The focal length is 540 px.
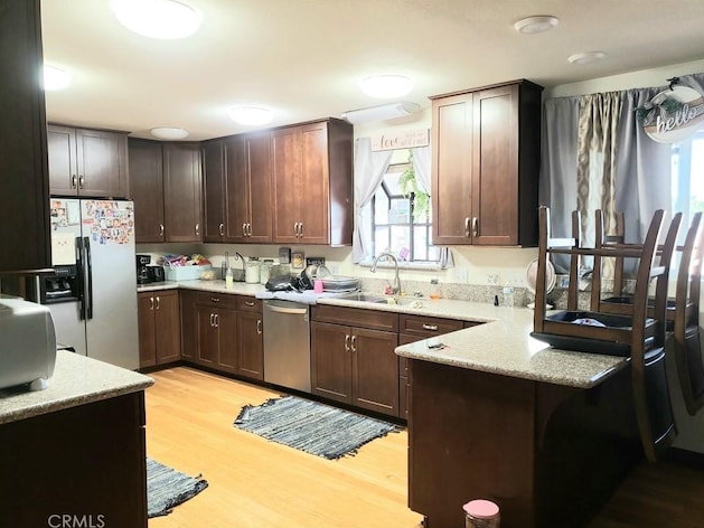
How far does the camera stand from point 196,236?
19.0 ft

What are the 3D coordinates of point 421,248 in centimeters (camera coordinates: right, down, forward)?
(58, -13, 450)

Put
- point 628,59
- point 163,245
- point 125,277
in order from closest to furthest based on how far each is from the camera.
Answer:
point 628,59, point 125,277, point 163,245

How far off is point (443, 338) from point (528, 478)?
733 millimetres

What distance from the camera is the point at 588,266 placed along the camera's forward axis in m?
3.46

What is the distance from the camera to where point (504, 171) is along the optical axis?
11.6 ft

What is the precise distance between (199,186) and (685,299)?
4.68 m

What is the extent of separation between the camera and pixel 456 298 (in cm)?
417

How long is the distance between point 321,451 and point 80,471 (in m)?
1.82

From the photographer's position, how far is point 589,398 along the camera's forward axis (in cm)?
230

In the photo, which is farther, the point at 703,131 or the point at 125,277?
the point at 125,277

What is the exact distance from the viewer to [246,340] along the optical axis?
489 centimetres

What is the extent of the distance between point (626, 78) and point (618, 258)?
113cm

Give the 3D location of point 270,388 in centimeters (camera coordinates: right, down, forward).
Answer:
(-72, 110, 477)

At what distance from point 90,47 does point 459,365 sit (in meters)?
2.42

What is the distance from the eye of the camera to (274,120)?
4.62 metres

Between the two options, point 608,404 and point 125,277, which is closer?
point 608,404

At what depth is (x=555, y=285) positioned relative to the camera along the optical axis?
11.9 feet

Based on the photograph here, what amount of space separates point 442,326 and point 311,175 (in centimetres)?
189

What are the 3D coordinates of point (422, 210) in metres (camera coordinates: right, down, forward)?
(0.58, -0.44, 4.43)

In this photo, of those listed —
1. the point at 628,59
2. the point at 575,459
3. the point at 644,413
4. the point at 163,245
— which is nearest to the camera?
the point at 644,413

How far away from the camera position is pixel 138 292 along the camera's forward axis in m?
5.18

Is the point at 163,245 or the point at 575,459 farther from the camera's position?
the point at 163,245
